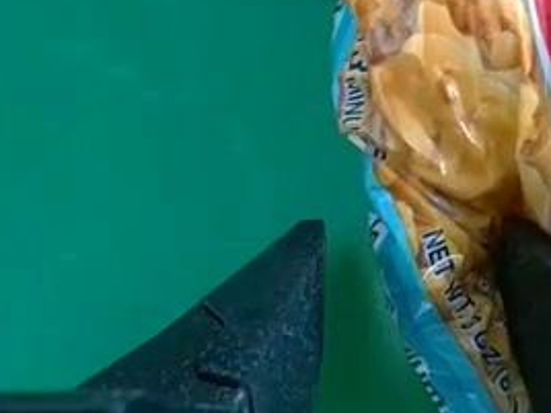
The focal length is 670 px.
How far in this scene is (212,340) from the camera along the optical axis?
70 millimetres

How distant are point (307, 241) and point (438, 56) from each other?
0.103 ft

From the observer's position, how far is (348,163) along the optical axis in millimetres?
121

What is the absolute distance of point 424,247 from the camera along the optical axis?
0.307ft

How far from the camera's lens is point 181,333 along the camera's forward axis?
71 millimetres

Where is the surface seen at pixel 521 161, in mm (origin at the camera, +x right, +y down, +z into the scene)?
(33, -6, 87)

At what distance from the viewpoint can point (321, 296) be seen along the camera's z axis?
3.78 inches

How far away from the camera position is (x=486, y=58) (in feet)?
0.275

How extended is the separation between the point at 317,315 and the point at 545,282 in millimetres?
31

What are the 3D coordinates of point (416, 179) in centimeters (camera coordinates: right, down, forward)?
(2.0, -0.4, 9.2)

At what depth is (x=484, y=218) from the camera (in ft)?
0.304

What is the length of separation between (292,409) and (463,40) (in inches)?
1.97

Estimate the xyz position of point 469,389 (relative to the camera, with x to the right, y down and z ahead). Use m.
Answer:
(0.028, 0.027, 0.097)

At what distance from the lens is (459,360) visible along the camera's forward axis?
3.78 inches

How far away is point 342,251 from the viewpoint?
4.78 inches
